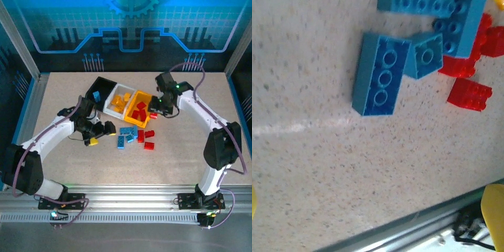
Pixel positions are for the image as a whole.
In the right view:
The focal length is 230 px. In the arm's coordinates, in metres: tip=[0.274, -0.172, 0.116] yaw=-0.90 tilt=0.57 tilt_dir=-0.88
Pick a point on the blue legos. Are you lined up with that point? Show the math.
Blue legos: pixel (382, 73)
Spot straight below the gripper: (293, 103)
Error right in the picture: about 0.065 m
Error up in the picture: about 0.020 m
Picture right, in the arm's axes = (cos(yaw), sin(yaw)) = (cos(-0.90), sin(-0.90)) = (0.622, -0.783)
Picture up, in the arm's axes = (-sin(yaw), cos(yaw)) = (0.783, 0.622)
Move = error right * picture right + error up * picture up = 0.065 * (0.622, -0.783) + 0.020 * (0.783, 0.622) = (0.056, -0.038) m
Target = tip + move = (0.274, -0.172) + (0.056, -0.038) = (0.330, -0.210) m
Length of the move = sqrt(0.056^2 + (-0.038)^2) = 0.068 m
Lined up (within 0.02 m)? 0.068 >= 0.02, so no
